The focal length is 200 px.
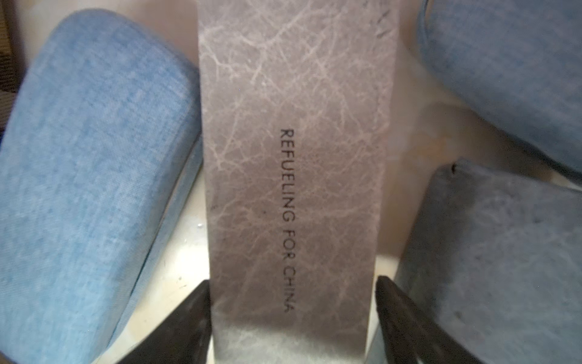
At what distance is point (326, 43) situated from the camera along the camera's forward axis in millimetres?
67

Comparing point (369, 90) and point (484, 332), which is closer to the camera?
point (369, 90)

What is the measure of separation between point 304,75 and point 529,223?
4.11 inches

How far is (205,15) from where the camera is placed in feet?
0.221

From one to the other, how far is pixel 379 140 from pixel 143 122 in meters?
0.087

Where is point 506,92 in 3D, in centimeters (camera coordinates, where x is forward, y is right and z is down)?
(7.1, 7.5, -2.9)

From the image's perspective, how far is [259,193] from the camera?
0.246 feet

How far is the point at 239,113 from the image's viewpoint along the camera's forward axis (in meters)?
0.071

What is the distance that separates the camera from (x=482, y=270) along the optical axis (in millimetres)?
84

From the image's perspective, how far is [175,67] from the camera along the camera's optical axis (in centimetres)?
7.9

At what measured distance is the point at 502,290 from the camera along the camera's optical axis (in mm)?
86

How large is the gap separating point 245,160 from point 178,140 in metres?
0.029

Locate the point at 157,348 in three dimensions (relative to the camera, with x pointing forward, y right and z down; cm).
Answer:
(6.2, -4.1, 4.7)

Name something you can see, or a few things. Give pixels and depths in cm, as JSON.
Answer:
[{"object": "grey case", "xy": [293, 126], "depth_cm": 7.1}, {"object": "dark blue-grey case", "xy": [489, 267], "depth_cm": 8.4}]

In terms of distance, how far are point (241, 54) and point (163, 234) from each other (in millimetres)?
85

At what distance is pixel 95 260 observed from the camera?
84mm
